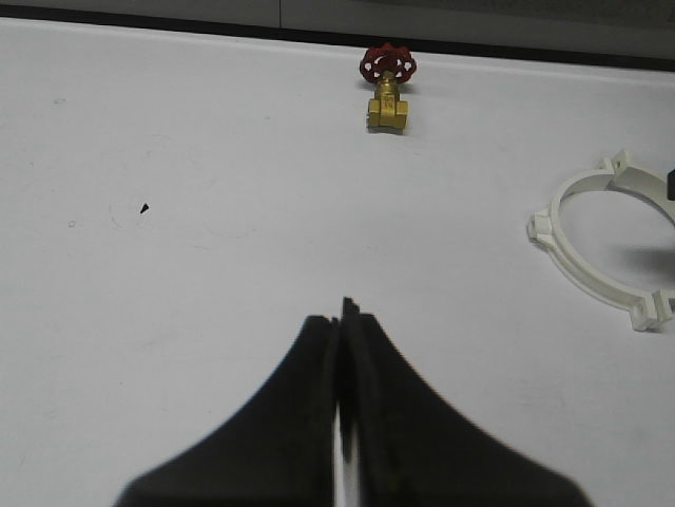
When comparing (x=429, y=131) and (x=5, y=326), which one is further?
(x=429, y=131)

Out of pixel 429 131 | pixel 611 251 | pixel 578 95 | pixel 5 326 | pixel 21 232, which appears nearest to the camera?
pixel 5 326

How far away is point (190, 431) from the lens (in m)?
0.303

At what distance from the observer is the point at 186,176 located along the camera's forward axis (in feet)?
1.374

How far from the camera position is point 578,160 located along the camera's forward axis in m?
0.465

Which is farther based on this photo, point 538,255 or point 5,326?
point 538,255

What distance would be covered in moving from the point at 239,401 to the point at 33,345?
13.5 centimetres

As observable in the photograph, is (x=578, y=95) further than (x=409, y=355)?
Yes

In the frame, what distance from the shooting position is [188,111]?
465mm

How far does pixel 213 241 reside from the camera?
38.3cm

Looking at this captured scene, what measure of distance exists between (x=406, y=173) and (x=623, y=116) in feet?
0.771

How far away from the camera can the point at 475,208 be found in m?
0.422

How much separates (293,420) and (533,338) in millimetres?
317

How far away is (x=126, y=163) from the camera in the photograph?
42.2 centimetres

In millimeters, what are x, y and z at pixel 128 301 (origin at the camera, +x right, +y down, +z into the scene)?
(-141, 48, 349)

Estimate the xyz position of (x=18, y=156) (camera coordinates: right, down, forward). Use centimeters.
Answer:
(-25.6, -5.8, 41.7)

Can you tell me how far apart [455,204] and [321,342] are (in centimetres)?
33.6

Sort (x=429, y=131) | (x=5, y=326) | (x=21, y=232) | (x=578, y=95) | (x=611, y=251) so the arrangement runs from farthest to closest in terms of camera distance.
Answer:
(x=578, y=95)
(x=429, y=131)
(x=611, y=251)
(x=21, y=232)
(x=5, y=326)

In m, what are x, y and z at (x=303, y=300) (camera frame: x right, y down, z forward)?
(-0.025, 0.049, 0.360)

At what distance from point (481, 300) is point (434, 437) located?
31.5cm

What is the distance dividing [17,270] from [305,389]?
0.346 metres

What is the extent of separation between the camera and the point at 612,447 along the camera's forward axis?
1.036ft

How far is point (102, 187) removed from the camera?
405mm
